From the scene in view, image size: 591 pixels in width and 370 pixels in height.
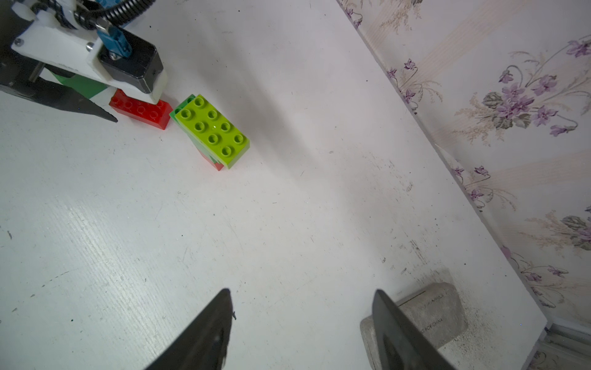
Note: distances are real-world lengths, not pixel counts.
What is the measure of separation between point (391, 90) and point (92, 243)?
1.704 feet

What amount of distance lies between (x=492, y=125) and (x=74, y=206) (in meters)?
0.621

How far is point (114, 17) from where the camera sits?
0.505 feet

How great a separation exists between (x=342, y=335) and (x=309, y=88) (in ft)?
1.212

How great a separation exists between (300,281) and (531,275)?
487mm

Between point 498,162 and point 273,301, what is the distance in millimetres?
439

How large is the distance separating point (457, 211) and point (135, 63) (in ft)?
1.663

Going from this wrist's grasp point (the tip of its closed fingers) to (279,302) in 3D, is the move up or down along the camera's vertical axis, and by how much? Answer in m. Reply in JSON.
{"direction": "down", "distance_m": 0.105}

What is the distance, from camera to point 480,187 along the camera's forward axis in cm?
41.3

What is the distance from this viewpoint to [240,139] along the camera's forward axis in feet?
0.656

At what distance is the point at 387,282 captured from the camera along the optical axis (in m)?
0.334

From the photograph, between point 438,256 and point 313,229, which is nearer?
point 313,229

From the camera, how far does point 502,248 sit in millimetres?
427

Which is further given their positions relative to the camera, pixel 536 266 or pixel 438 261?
pixel 536 266

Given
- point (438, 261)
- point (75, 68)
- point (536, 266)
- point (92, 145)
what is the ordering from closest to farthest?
point (75, 68) < point (92, 145) < point (438, 261) < point (536, 266)

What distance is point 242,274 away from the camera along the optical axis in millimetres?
287

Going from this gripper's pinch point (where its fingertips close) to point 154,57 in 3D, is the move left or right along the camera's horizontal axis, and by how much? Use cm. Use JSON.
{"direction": "left", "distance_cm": 12.2}

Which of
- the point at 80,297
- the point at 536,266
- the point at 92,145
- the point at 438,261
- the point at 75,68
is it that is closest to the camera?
the point at 75,68

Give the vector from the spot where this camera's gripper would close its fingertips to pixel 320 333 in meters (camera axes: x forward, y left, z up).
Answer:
(0.203, -0.031, -0.150)

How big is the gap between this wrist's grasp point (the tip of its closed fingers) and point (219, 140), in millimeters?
154

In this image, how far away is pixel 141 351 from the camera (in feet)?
0.814

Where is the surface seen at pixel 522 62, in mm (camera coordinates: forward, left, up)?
(284, -309, 155)

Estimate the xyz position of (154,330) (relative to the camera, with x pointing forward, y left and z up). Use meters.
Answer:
(0.254, 0.176, -0.168)

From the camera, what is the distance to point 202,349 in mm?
71

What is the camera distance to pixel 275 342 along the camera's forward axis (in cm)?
28.3

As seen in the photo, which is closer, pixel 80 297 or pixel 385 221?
pixel 80 297

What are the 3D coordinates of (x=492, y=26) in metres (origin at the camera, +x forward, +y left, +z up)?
(0.289, -0.272, 0.205)
